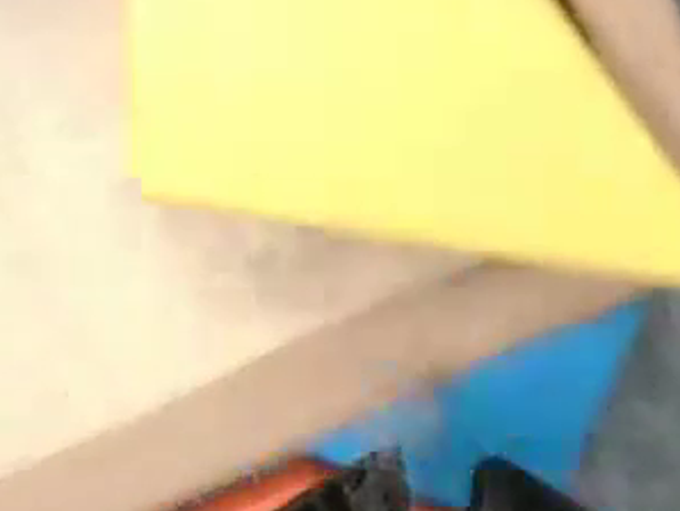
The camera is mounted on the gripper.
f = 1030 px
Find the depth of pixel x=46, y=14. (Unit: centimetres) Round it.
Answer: about 13 cm
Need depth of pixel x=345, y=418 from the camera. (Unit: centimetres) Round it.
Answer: about 13 cm
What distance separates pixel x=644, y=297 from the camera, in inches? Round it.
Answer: about 5 in
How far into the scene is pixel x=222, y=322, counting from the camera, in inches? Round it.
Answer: about 5 in
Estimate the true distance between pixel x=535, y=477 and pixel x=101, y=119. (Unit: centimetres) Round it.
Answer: about 7 cm
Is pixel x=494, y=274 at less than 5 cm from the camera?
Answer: no
